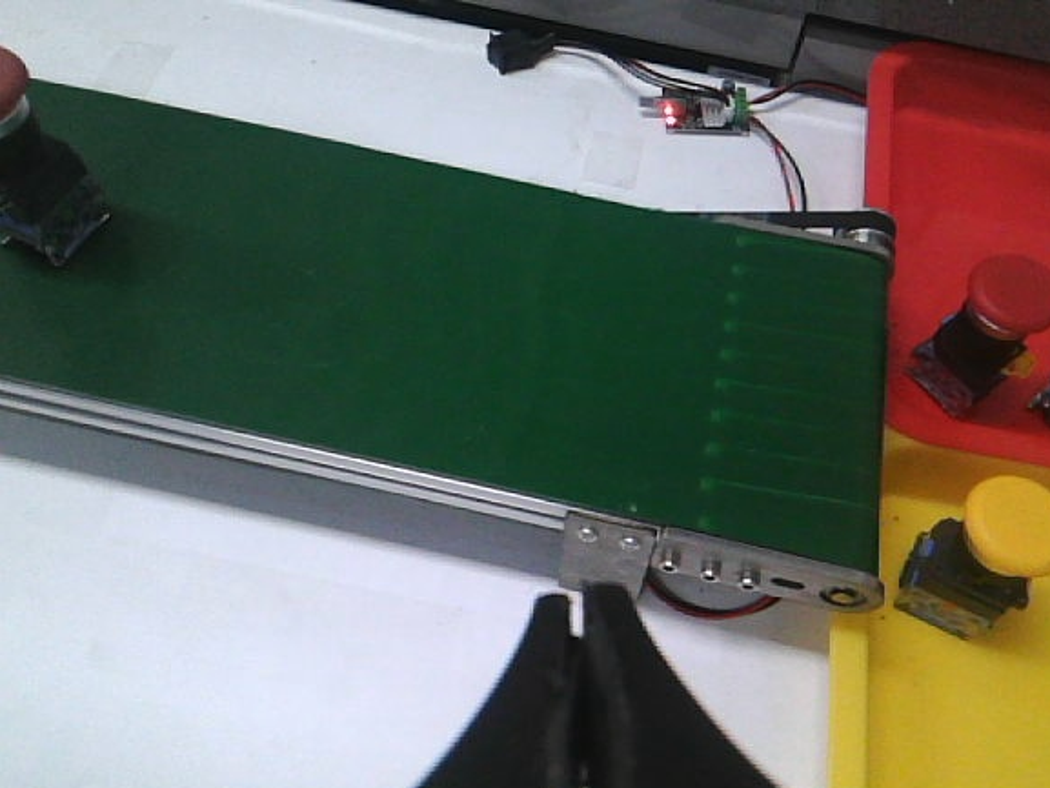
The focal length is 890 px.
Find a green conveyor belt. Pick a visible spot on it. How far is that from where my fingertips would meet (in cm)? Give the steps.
Where the fingertips would meet: at (595, 661), depth ≈ 11.7 cm
Green conveyor belt: at (572, 350), depth ≈ 34.9 cm
Forward = object depth − fingertip depth = 34.9 − 11.7 = 23.2 cm
Right of the fingertips ≈ -0.3 cm
Down from the fingertips ≈ -5.7 cm
Straight-line distance = √(forward² + right² + down²) = √(23.2² + (-0.3)² + (-5.7)²) = 23.9 cm
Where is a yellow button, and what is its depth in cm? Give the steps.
Pixel: (1018, 523)
Opposite edges: (1019, 477), (1019, 575)
Size in pixels = 575 − 477 = 98 px
Actual size ≈ 3.6 cm
Depth = focal length × actual size / size in pixels = 890 × 3.6 / 98 = 32.7 cm
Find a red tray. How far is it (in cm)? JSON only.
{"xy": [998, 155], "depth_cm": 51.3}
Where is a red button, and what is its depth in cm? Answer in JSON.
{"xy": [1012, 292], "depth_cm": 36.3}
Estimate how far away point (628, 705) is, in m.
0.083
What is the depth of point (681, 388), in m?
0.343
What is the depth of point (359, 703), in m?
0.343
